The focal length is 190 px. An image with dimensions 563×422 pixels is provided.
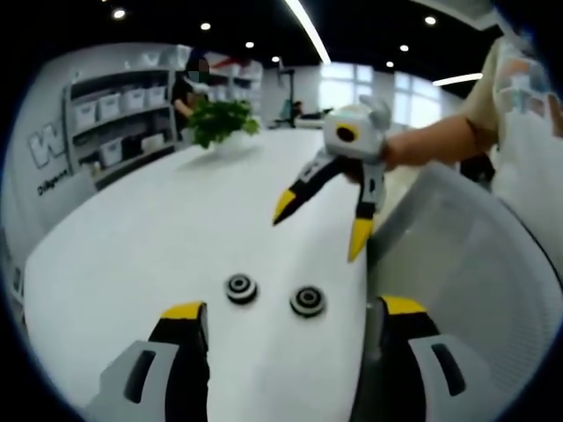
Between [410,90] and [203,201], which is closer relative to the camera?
[203,201]

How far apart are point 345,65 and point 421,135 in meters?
5.15

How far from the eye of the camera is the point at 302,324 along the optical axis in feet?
0.65

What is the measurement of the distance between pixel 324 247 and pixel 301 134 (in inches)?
52.46

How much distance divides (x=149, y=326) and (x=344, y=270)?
0.30 meters

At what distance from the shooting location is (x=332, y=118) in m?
0.19

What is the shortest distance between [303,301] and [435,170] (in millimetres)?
264

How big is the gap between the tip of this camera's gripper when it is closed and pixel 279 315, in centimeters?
11.5

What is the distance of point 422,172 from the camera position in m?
0.23

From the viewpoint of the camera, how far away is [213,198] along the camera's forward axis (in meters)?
0.47

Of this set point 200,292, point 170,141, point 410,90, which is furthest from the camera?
point 410,90

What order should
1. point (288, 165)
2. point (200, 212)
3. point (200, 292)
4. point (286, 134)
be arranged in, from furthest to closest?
point (286, 134) → point (288, 165) → point (200, 212) → point (200, 292)

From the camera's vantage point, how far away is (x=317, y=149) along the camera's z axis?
93.0cm

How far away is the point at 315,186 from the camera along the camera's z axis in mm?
245

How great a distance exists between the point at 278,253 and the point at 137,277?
0.26m

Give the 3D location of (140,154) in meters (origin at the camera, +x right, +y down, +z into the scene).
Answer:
(-1.695, -0.707, 1.564)

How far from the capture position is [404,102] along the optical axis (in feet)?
11.49

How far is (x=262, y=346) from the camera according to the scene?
17.2 centimetres

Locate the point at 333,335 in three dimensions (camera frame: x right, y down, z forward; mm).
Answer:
(54, 140, 183)

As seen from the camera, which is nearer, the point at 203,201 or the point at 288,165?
the point at 203,201

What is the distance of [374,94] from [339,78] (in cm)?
99.0

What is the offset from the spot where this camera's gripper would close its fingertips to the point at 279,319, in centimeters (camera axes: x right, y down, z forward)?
(-1.4, 6.9, 8.9)

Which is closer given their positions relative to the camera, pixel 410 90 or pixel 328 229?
pixel 328 229

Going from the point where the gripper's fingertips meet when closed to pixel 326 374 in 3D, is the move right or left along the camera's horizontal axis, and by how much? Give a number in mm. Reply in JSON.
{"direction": "right", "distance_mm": 37}

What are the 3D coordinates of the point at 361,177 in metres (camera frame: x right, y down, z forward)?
(0.099, -0.053, 0.237)

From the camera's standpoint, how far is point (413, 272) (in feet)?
0.69

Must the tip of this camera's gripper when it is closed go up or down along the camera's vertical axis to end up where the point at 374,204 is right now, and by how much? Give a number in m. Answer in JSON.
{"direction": "up", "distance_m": 0.072}
